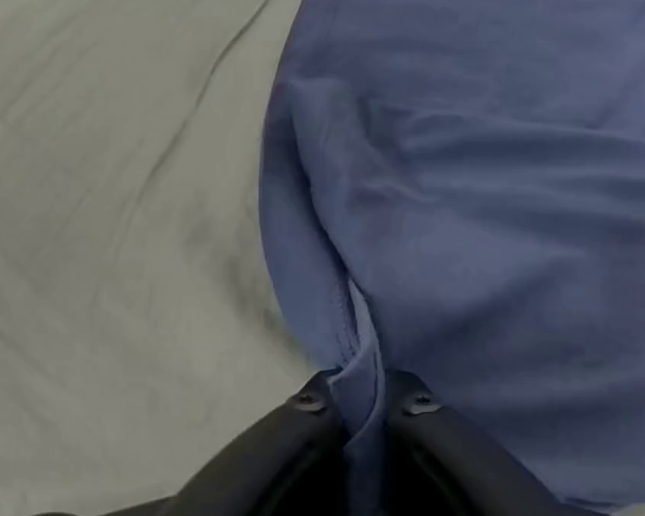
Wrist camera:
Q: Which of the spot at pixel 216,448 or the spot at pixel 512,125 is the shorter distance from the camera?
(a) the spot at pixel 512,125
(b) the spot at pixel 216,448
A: b
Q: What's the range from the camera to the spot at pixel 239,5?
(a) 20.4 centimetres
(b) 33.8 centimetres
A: a
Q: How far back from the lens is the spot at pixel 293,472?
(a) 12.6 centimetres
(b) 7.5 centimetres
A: b
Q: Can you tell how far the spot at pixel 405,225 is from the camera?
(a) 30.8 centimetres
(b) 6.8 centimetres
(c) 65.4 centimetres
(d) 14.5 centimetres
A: d
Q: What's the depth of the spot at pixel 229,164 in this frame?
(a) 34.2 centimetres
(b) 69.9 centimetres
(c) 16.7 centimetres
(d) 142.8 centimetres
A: c
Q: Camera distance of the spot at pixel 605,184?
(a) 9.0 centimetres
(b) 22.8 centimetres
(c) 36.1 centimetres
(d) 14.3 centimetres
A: d
